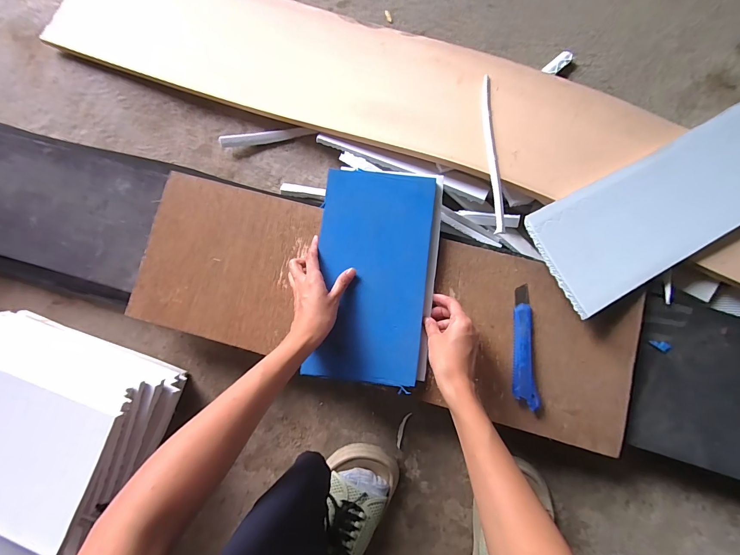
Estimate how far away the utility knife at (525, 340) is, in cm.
45.9
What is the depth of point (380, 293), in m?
0.46
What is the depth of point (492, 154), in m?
0.50
